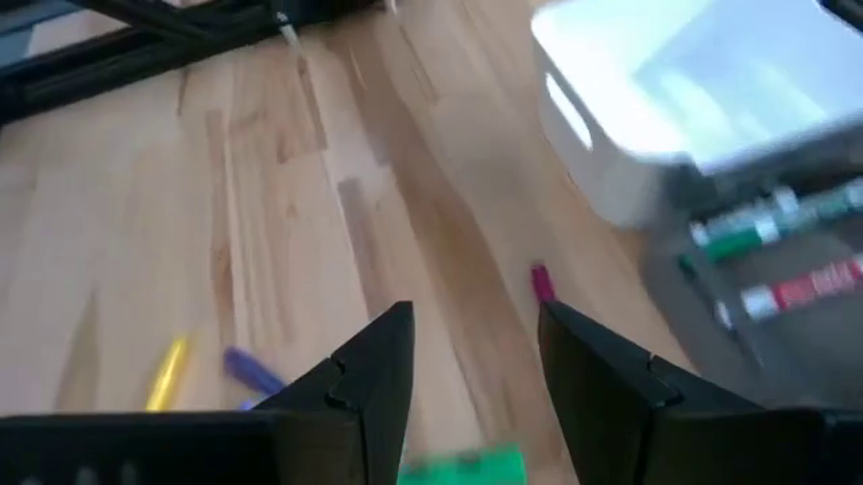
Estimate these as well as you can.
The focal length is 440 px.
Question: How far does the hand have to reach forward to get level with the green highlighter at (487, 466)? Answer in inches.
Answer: 2.6 in

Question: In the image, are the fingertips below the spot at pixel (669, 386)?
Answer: no

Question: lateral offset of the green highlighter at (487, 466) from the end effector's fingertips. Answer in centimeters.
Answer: 1.3 cm right

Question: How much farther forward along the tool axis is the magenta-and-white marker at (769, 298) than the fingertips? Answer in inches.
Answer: 4.6 in

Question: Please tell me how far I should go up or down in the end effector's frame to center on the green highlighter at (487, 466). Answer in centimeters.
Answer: 12.3 cm down

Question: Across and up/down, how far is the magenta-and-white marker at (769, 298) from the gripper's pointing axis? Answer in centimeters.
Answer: 17.1 cm right / 5.7 cm down

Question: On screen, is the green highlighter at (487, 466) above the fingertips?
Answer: no

